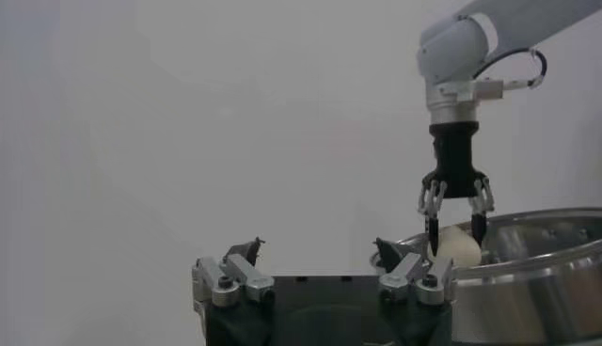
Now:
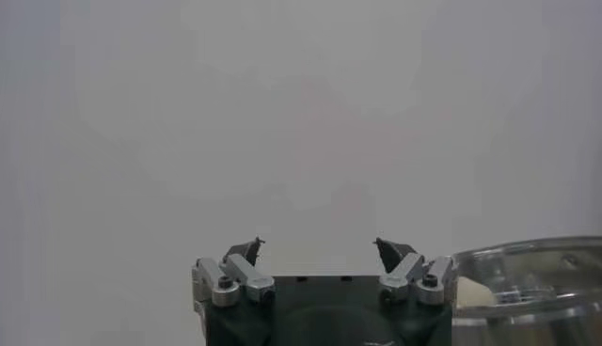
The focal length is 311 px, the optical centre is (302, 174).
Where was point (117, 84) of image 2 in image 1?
[102, 54]
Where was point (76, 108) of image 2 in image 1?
[60, 78]
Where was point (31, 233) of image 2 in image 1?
[18, 206]
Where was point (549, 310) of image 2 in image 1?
[527, 270]
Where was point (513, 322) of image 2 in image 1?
[494, 282]
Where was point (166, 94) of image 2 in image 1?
[154, 65]
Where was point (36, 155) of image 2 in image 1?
[19, 127]
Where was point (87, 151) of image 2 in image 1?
[73, 123]
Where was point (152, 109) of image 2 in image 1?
[140, 81]
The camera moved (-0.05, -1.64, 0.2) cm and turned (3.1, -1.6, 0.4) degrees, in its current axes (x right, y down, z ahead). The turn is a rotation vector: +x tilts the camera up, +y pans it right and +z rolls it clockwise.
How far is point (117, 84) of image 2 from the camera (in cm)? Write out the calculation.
In image 1: (102, 54)
Lens distortion: small
Corrected for the turn = (102, 54) rotated by (-3.1, 1.6, -0.4) degrees = (117, 76)
Parallax in y = 76 − 84 = -8 px, too small to triangulate
Estimated depth ≈ 58.1 cm
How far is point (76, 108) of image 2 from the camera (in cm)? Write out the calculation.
In image 1: (60, 78)
Lens distortion: small
Corrected for the turn = (60, 78) rotated by (-3.1, 1.6, -0.4) degrees = (76, 100)
Parallax in y = 100 − 108 = -8 px, too small to triangulate
Estimated depth ≈ 57.4 cm
